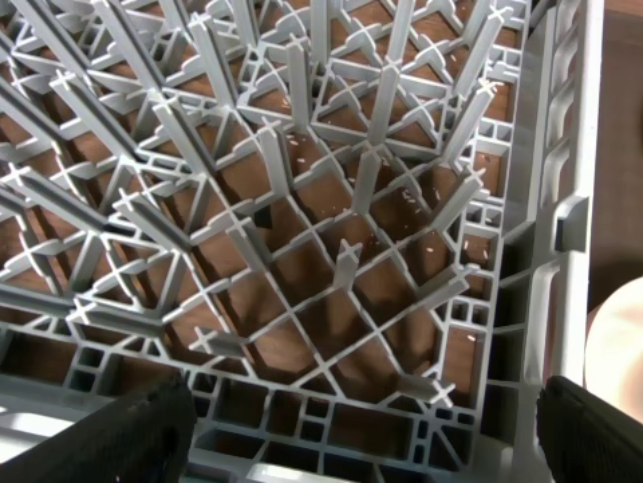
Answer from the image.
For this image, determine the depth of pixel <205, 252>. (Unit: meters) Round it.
Roughly 0.30 meters from the viewpoint.

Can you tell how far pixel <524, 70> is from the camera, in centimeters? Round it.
The camera is 32 centimeters from pixel <524, 70>.

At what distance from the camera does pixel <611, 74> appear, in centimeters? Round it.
Pixel <611, 74> sits about 33 centimeters away.

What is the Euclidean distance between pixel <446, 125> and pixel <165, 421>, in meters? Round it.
The distance is about 0.28 meters.

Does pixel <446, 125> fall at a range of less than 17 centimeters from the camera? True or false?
False

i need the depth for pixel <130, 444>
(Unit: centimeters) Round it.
8 centimeters.

